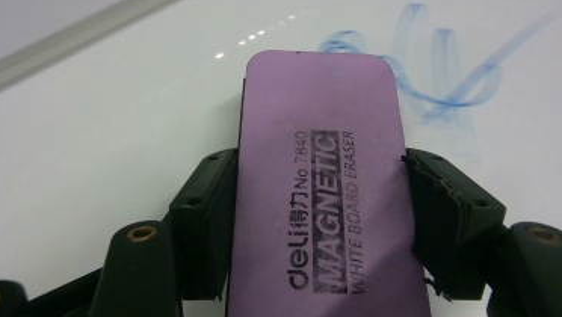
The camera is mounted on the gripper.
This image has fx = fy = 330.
1. The purple magnetic whiteboard eraser at [325, 201] vs the blue scribbles at [437, 73]: is the first one farther from the camera? Write 1 for yes and 0 for no.
0
2. Is the surface at [497, 280] less than 3 centimeters out from the lens? Write 1 for yes and 0 for no.
0
3. Could you estimate how far the surface at [503, 97] is from the camera (centimetres)?
13.7
4. What distance separates the blue scribbles at [437, 73] from the surface at [271, 142] (centimetres)?
9.6
5. From the camera's point of view, is the surface at [271, 142] or the surface at [58, 127] farther away?
surface at [58, 127]
6. Depth estimate for the surface at [58, 168], please. Report lengths in centimetres.
13.1
